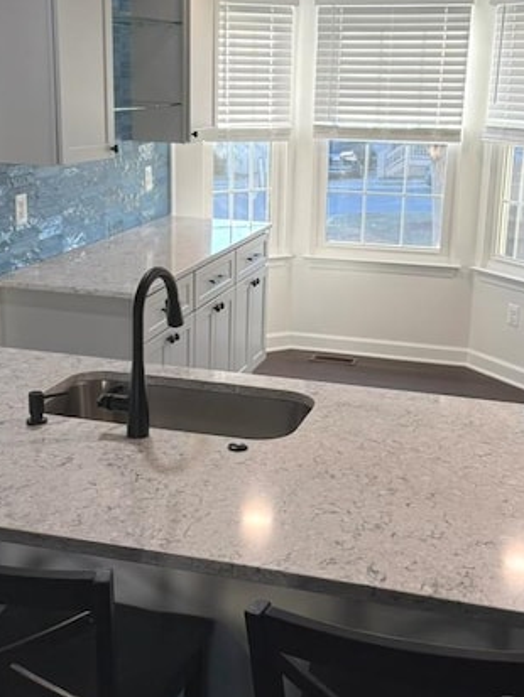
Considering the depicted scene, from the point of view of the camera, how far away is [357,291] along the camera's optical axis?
608 centimetres

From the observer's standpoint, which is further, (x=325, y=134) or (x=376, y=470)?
(x=325, y=134)

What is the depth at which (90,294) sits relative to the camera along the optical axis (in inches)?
145

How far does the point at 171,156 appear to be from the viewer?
5642 millimetres

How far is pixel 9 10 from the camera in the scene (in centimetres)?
353

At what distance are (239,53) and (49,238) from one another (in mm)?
2142

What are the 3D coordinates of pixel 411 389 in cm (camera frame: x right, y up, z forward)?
(87, -23, 550)

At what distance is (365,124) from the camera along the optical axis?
5.83 meters

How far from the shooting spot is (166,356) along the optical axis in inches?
161

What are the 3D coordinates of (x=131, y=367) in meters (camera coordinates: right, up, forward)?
(-0.34, -0.05, 2.48)

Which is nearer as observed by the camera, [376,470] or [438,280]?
[376,470]

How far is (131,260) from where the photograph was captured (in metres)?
4.26

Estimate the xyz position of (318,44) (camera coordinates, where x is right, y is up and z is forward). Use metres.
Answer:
(0.35, 1.88, 5.78)

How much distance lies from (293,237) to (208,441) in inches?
160

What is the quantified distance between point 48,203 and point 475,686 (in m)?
3.36

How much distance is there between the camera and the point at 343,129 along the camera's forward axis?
5863 mm

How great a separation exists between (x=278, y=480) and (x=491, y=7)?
14.4ft

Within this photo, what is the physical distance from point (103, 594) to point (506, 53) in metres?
4.81

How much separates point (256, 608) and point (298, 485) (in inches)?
22.6

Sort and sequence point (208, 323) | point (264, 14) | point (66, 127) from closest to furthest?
point (66, 127)
point (208, 323)
point (264, 14)

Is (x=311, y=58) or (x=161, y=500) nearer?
(x=161, y=500)

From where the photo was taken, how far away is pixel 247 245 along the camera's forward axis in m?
5.00

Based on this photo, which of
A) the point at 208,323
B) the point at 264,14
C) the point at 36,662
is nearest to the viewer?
the point at 36,662
